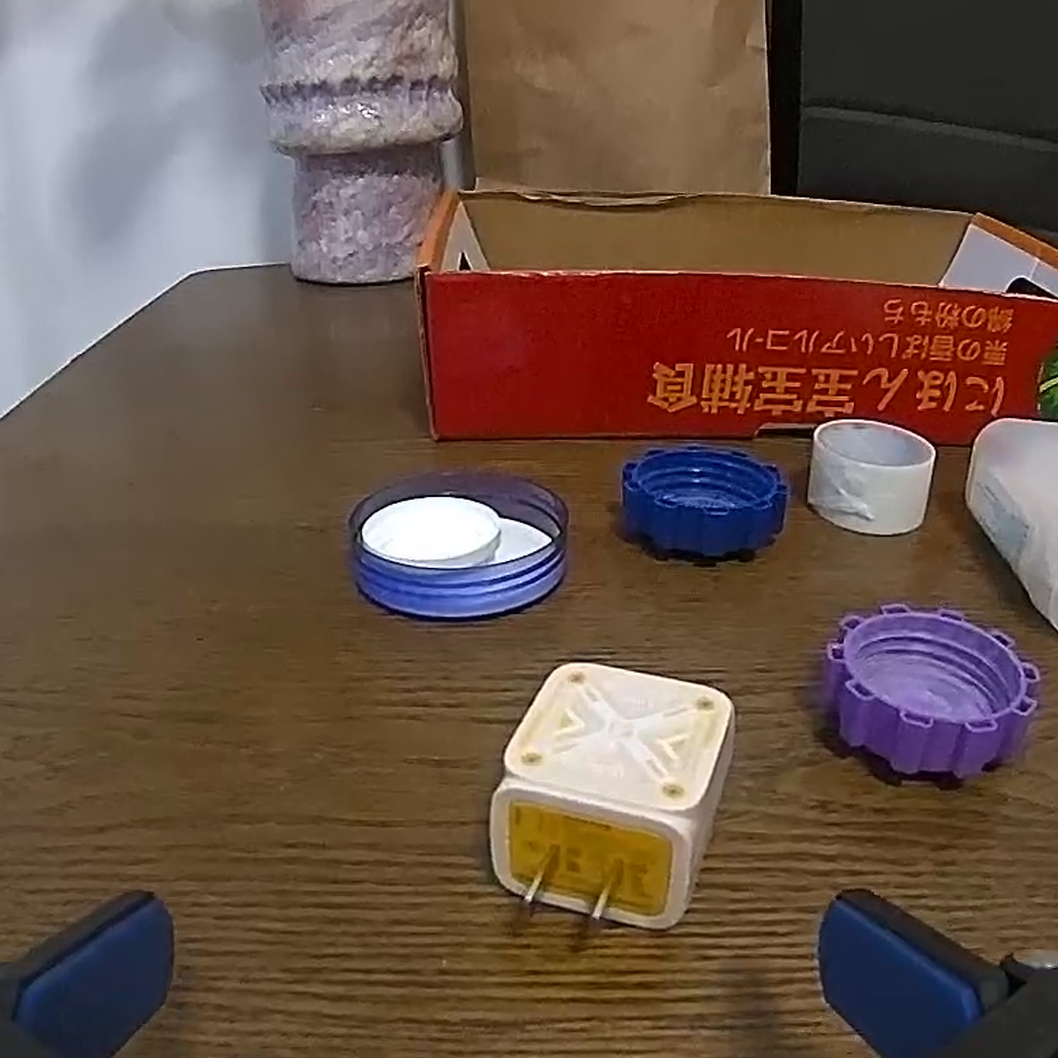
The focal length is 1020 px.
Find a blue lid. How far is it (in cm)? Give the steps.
Pixel: (689, 499)
Edge pixels: (622, 501), (786, 501)
Apparent size = 786 - 622 = 164 px
Real size ~ 5.3 cm
Distance = focal length * real size / apparent size = 1020 * 5.3 / 164 = 33.0 cm
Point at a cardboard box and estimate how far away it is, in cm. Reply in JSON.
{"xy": [568, 315], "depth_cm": 38.0}
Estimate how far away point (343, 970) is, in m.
0.194
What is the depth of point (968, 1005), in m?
0.097
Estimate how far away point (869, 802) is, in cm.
22.9
